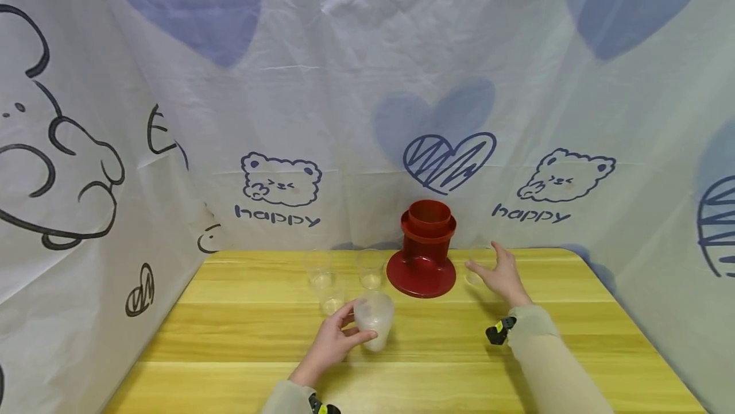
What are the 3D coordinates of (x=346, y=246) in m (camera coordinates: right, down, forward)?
(-0.063, 0.121, 0.798)

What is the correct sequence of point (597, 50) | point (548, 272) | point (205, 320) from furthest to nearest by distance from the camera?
point (548, 272) > point (205, 320) > point (597, 50)

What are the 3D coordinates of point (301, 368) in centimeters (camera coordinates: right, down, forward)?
(-10.8, 28.4, 45.8)

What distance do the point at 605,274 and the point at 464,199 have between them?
1.320 ft

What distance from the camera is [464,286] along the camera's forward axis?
70.1 centimetres

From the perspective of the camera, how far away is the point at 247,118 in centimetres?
54.3

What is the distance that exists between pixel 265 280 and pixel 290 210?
205mm

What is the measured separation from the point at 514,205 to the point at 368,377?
520mm

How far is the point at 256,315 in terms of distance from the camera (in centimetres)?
63.3

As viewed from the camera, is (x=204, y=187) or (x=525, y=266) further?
(x=525, y=266)

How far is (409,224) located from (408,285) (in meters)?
0.214

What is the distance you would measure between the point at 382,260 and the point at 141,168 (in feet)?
1.724

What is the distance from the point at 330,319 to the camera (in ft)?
1.656

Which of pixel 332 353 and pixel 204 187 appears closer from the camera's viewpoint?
pixel 332 353

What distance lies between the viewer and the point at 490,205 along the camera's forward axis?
27.09 inches

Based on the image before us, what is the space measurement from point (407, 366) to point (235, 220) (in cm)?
53.4

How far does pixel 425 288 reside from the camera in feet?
2.388

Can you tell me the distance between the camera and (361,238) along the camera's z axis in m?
0.773

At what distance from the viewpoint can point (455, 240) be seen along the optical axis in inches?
30.95

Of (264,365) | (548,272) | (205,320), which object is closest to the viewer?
(264,365)

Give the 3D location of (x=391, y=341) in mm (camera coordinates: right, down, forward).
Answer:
(45, 302, 586)

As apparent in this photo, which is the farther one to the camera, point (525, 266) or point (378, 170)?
point (525, 266)

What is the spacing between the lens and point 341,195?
25.98 inches
